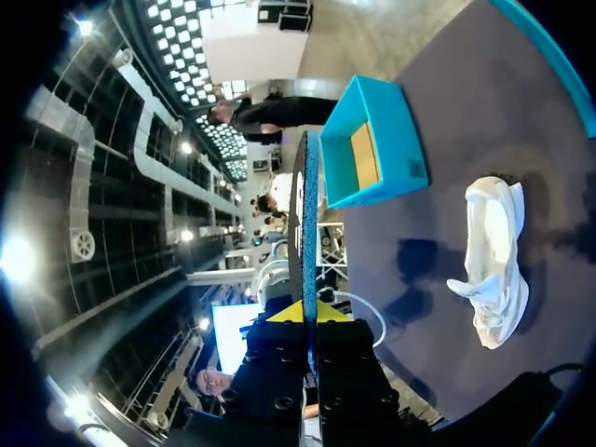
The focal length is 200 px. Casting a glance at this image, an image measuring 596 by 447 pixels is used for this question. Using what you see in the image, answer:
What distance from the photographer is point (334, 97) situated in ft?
8.544

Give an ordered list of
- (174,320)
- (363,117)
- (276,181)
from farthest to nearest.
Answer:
(174,320), (276,181), (363,117)

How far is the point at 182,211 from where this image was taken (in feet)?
18.335

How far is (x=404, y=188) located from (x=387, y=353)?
2.011 feet

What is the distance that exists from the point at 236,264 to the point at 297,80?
265.60 inches

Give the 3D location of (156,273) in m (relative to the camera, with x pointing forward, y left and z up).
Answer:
(4.270, 4.460, -1.282)

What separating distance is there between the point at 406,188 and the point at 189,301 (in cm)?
715.3

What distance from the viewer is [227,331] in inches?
64.84

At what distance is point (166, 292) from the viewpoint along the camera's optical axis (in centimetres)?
451.2

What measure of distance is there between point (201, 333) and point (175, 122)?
7227mm

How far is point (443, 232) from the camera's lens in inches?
14.51

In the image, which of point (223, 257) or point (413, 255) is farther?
point (223, 257)

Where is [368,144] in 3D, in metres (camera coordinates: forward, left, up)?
(0.622, -0.199, 0.295)

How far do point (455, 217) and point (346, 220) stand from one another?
1.974ft

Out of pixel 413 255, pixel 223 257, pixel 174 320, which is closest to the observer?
pixel 413 255

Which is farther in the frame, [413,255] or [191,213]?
[191,213]

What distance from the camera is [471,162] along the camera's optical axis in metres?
0.265

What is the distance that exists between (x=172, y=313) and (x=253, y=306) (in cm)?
494.9

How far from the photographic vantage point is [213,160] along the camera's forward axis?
6.789 meters

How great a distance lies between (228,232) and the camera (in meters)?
7.159

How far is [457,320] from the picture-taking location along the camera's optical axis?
12.36 inches

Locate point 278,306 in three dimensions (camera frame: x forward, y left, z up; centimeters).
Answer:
(22.5, 4.0, -9.5)

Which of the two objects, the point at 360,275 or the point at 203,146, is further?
the point at 203,146
